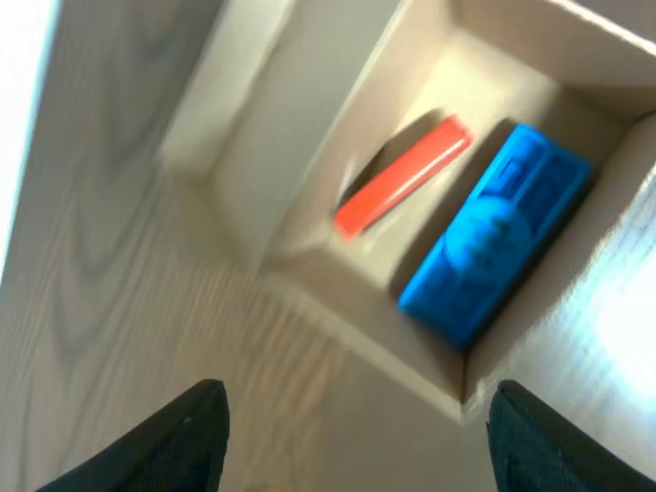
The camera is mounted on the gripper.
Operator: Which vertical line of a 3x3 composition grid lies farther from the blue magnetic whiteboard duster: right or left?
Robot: left
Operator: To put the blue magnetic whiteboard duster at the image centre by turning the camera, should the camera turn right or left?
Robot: right
